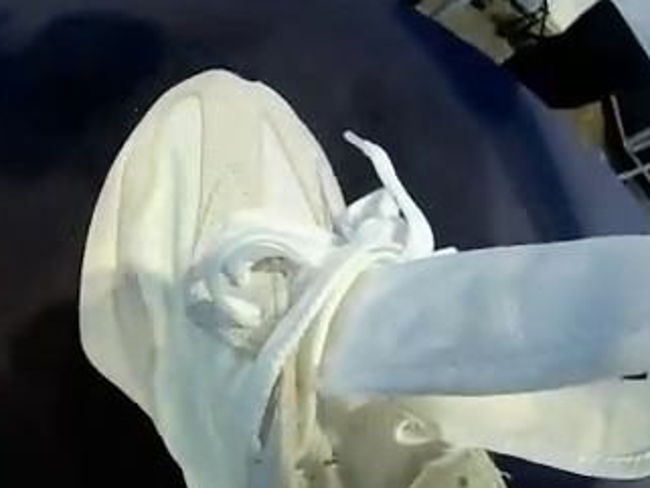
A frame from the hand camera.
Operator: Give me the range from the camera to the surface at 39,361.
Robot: Around 0.166 m.
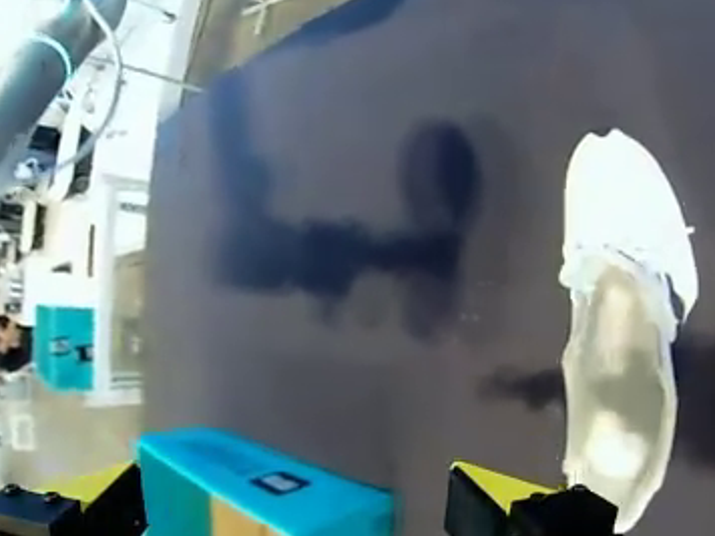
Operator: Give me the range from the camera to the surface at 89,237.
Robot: Around 1.324 m.
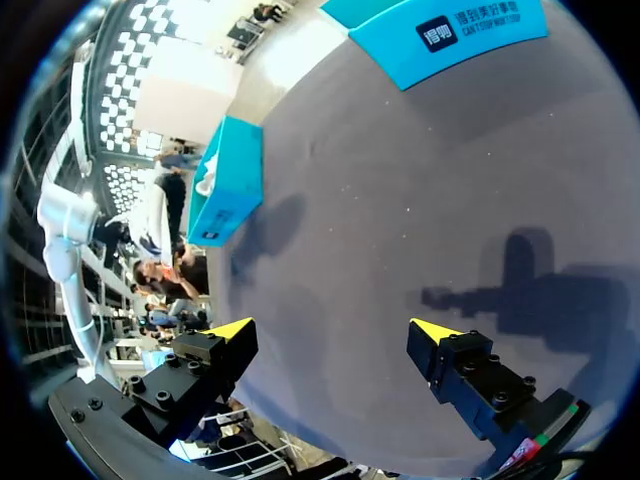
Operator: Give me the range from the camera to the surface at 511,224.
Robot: Around 0.158 m.
